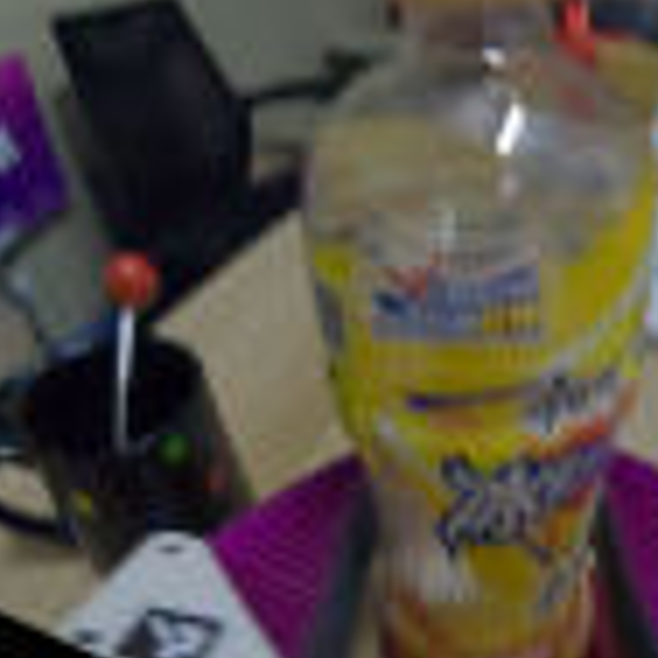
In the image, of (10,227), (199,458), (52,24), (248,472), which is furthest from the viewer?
(10,227)

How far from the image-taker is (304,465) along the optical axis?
306 mm

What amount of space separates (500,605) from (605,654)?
0.285 feet

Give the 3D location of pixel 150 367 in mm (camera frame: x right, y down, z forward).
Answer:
(-84, 20, 279)

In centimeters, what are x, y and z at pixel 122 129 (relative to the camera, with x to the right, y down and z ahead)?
(-48.6, -41.7, 128.2)

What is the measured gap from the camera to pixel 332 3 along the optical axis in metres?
2.48

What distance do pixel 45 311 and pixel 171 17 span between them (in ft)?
2.75

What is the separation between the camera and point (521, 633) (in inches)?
5.66

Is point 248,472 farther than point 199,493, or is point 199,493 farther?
point 248,472

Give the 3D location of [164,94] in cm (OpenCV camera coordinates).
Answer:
(-42.4, -53.8, 138.0)

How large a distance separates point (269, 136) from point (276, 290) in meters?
2.07

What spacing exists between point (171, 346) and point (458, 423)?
19.5cm

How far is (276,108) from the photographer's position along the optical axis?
238.0 centimetres

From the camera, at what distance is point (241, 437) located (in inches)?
13.00

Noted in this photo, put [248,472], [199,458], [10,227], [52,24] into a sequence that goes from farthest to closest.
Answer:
[10,227] > [52,24] > [248,472] > [199,458]

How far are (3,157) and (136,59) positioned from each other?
1.355 ft

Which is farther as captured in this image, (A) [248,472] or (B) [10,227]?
(B) [10,227]

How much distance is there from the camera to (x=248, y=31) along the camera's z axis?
205.9cm

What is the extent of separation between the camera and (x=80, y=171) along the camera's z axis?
157.2cm

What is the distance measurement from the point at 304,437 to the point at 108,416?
0.10 meters

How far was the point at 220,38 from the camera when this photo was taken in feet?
6.37

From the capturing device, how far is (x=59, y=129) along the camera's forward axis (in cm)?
147.5

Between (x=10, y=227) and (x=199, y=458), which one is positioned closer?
(x=199, y=458)
